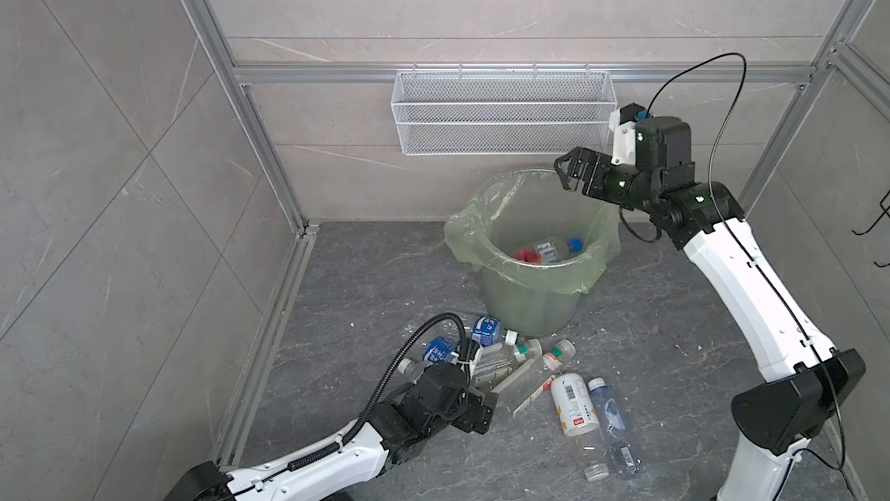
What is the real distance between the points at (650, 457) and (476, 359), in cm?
38.8
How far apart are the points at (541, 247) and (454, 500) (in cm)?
50.2
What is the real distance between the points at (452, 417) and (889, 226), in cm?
80.8
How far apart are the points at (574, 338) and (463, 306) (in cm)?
26.3
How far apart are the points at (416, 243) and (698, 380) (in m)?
0.732
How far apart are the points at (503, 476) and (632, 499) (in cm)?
23.1
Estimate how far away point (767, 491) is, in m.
0.584
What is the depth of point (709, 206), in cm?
54.0
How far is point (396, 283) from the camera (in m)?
1.102
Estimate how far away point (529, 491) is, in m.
0.812
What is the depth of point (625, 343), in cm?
100.0
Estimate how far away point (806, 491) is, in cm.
81.5
